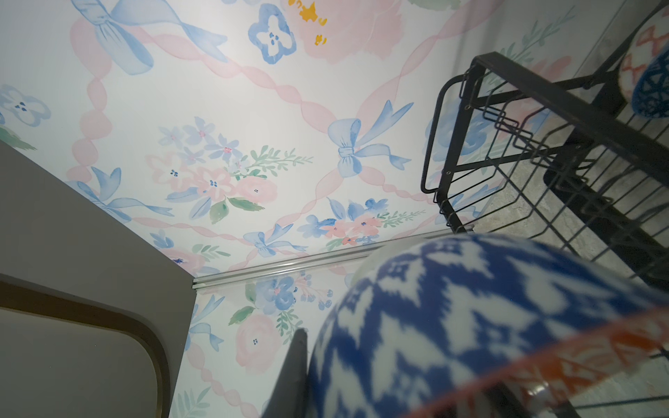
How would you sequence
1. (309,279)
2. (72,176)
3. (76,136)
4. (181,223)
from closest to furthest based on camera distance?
(76,136), (72,176), (181,223), (309,279)

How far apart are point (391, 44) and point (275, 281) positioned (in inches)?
27.24

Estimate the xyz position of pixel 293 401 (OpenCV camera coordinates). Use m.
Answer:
(-0.006, 0.046, 0.060)

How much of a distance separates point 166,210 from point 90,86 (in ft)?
0.909

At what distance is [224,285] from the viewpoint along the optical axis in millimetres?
818

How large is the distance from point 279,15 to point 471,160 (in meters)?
0.471

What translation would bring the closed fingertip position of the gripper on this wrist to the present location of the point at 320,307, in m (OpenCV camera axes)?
(0.013, 0.233, 0.630)

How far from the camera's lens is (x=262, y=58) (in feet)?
1.088

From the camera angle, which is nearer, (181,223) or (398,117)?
(398,117)

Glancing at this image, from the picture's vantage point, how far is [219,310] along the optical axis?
30.27 inches

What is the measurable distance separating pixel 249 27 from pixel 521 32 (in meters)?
0.380

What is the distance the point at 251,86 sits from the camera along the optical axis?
1.180 feet

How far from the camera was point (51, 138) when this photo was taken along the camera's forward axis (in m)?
0.393

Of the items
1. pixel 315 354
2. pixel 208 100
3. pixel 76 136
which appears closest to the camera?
pixel 315 354

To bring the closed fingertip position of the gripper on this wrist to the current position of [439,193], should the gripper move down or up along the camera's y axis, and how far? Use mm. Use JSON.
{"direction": "up", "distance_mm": 74}

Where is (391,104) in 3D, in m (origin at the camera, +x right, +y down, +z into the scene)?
(0.129, -0.170, 0.403)

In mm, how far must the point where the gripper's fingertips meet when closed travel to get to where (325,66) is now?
354

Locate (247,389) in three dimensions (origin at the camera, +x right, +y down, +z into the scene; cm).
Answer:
(-18.6, 45.5, 63.1)

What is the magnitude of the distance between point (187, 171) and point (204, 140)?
0.287ft

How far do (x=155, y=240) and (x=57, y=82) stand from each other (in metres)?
0.406

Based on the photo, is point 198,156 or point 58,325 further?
point 58,325

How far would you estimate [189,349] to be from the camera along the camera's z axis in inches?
28.03

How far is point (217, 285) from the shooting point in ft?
2.679

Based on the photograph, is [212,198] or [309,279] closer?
[212,198]

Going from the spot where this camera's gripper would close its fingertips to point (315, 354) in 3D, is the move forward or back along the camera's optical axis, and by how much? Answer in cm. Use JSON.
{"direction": "back", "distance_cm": 2.1}

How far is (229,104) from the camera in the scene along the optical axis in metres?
0.379

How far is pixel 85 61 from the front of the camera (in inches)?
12.38
